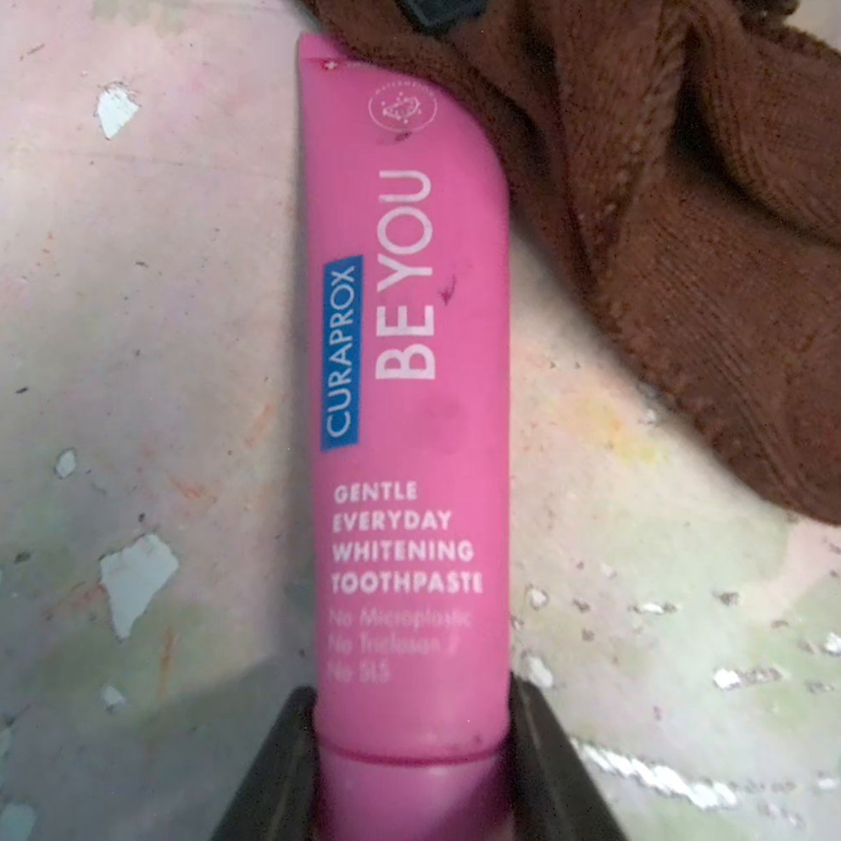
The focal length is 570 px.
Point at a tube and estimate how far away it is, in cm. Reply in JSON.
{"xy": [403, 178], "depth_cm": 10.5}
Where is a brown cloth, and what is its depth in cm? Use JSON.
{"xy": [771, 214], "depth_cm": 10.7}
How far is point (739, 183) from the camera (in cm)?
10.6
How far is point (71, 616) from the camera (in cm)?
10.2
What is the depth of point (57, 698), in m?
0.098
